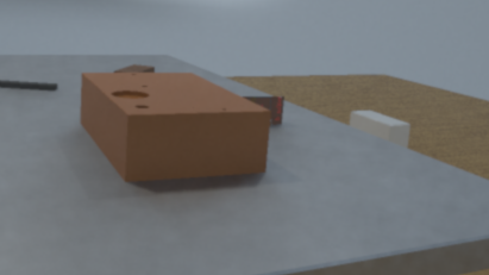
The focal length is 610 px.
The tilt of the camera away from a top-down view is 75°.
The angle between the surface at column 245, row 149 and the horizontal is 90°.
